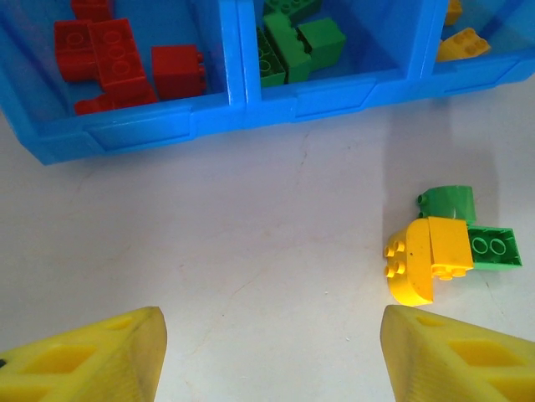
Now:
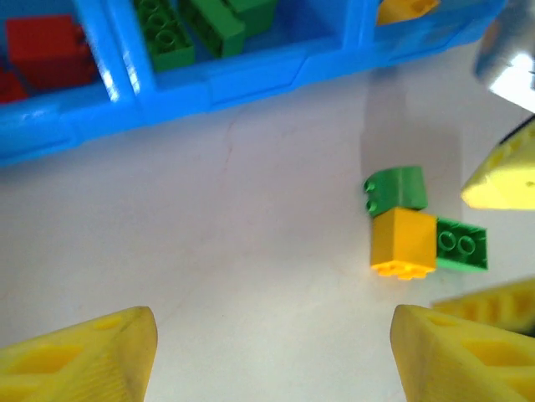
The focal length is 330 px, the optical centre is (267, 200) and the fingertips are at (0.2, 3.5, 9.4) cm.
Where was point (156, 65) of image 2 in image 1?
[262, 82]
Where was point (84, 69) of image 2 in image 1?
[200, 84]
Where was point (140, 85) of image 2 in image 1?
[249, 95]
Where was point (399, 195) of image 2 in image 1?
[451, 210]
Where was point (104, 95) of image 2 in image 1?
[224, 101]
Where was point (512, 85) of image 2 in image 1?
out of view
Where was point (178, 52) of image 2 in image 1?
[272, 76]
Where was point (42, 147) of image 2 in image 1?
[169, 138]
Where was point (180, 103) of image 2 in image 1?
[273, 113]
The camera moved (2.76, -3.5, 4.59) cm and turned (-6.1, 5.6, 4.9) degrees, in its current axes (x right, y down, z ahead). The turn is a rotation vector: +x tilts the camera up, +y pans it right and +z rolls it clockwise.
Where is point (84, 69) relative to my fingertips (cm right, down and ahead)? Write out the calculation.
Same point in image 1: (200, 84)
Lens distortion: small
Without the rotation = (200, 84) rotated by (6.1, -5.6, -4.9) degrees = (150, 47)
Disparity in x = 150 - 84 = 66 px
Pixels from centre = 150 - 267 = -117 px
Depth = (focal length × move right - pixels from centre × move ahead) / disparity = (330 × 2.76 - (-117) × 4.59) / 66 = (910.8 - (-537.03)) / 66 = 1447.83 / 66 = 21.9 cm
Right of the camera ≈ -12.3 cm
Down from the camera ≈ -8.9 cm
Offset = (right, down, depth) - fingertips = (-12.3, -8.9, 21.9) - (0.2, 3.5, 9.4) = (-12.5, -12.4, 12.5) cm
Between the fingers? no
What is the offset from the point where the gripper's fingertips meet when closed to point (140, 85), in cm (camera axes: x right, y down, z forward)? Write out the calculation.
Same point in image 1: (249, 95)
Lens distortion: small
Without the rotation = (249, 95) rotated by (6.1, -5.6, -4.9) degrees = (204, 57)
Disparity in x = 204 - 140 = 64 px
Pixels from centre = 204 - 267 = -63 px
Depth = (focal length × move right - pixels from centre × move ahead) / disparity = (330 × 2.76 - (-63) × 4.59) / 64 = (910.8 - (-289.17)) / 64 = 1199.97 / 64 = 18.7 cm
Right of the camera ≈ -7.4 cm
Down from the camera ≈ -6.6 cm
Offset = (right, down, depth) - fingertips = (-7.4, -6.6, 18.7) - (0.2, 3.5, 9.4) = (-7.6, -10.1, 9.3) cm
Between the fingers? no
